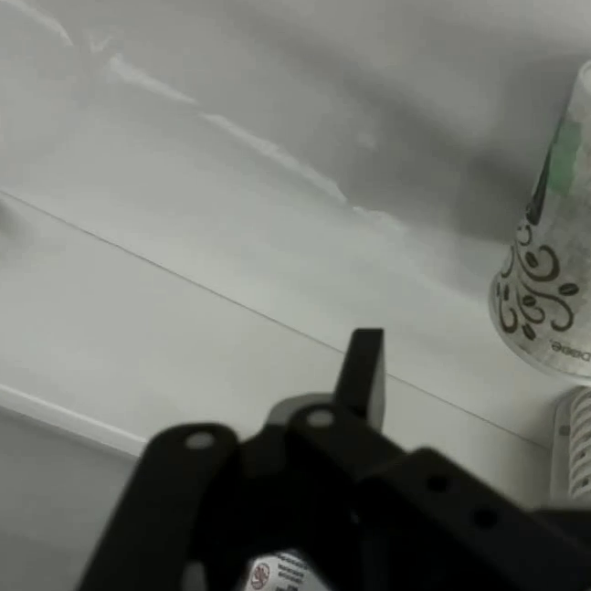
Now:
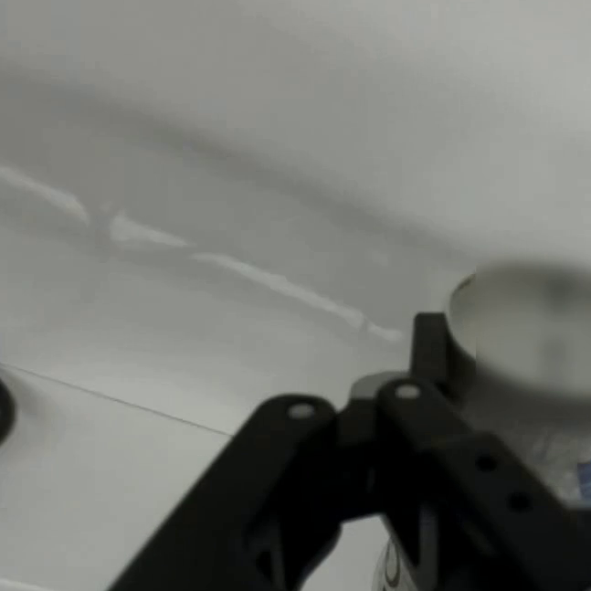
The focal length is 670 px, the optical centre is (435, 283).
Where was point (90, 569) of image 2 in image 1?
[47, 375]
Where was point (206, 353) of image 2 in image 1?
[171, 200]
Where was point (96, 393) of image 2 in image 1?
[68, 223]
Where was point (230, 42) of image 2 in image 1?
out of view
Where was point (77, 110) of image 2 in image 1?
out of view
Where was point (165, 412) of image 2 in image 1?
[132, 251]
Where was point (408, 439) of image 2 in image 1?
on the gripper
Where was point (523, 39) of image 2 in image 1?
out of view
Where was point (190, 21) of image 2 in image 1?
out of view
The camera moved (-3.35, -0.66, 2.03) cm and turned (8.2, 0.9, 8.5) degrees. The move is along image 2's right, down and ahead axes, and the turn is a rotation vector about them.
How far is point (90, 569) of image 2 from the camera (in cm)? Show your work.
Same point in image 1: (47, 375)
Lens distortion: small
Without the rotation = (47, 375) rotated by (-8.2, -0.9, -8.5) degrees = (44, 537)
Shift in x = 44 - 90 = -46 px
Pixels from centre = 44 - 435 = -391 px
Depth = (focal length * move right - pixels from centre * move ahead) / shift = (670 * (-3.35) - (-391) * 2.03) / (-46) = (-2244.5 - (-793.73)) / (-46) = -1450.77 / (-46) = 31.5 cm
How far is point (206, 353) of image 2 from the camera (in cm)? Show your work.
Same point in image 1: (171, 200)
Lens distortion: small
Without the rotation = (171, 200) rotated by (-8.2, -0.9, -8.5) degrees = (157, 337)
Shift in x = 157 - 206 = -49 px
Pixels from centre = 157 - 435 = -278 px
Depth = (focal length * move right - pixels from centre * move ahead) / shift = (670 * (-3.35) - (-278) * 2.03) / (-49) = (-2244.5 - (-564.34)) / (-49) = -1680.16 / (-49) = 34.3 cm
